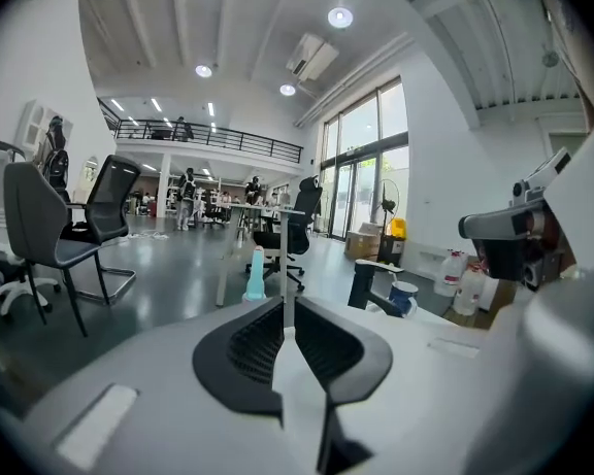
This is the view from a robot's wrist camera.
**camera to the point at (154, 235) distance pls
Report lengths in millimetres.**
Approx. 2212 millimetres

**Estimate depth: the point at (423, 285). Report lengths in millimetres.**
Approx. 1721 millimetres

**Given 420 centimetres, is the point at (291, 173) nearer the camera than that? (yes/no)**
No

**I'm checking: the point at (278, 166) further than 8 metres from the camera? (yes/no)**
No

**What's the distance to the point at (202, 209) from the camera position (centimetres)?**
Approx. 386.4 centimetres

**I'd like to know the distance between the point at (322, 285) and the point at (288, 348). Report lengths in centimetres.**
Approx. 139.9 centimetres

